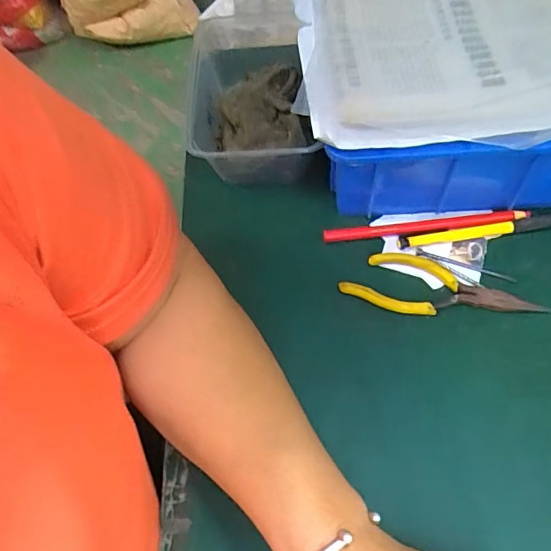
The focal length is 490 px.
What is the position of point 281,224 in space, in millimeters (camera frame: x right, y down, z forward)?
(5, -43, 413)

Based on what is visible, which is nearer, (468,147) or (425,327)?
(468,147)

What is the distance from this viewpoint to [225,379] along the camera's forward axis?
0.913 feet

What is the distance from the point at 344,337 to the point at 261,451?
0.127m

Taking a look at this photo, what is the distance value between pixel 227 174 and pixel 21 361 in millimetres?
276

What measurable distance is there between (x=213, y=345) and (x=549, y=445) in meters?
0.228

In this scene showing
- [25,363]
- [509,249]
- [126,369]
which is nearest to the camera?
[25,363]

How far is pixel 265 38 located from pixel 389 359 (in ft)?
1.430

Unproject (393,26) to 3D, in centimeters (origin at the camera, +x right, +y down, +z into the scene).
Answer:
(8.8, -18.7, 36.8)

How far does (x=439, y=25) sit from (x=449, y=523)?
0.354 m

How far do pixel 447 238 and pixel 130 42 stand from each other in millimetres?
1966

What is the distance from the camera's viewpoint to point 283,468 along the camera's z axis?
9.99 inches

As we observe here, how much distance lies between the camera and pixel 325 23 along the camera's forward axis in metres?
0.387

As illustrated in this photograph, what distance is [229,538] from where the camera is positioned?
29.8cm

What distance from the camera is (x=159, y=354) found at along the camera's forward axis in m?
0.285

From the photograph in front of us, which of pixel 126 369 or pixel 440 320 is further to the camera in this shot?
pixel 440 320

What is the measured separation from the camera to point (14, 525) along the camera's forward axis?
18.2 centimetres

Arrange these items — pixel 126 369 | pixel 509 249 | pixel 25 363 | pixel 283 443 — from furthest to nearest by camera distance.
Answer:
pixel 509 249, pixel 126 369, pixel 283 443, pixel 25 363

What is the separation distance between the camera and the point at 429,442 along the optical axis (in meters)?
0.329

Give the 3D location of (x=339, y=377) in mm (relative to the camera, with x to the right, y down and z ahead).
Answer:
(45, 73, 348)

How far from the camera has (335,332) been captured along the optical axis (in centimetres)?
36.4

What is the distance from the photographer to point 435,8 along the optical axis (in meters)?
0.385

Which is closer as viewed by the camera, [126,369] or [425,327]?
[126,369]
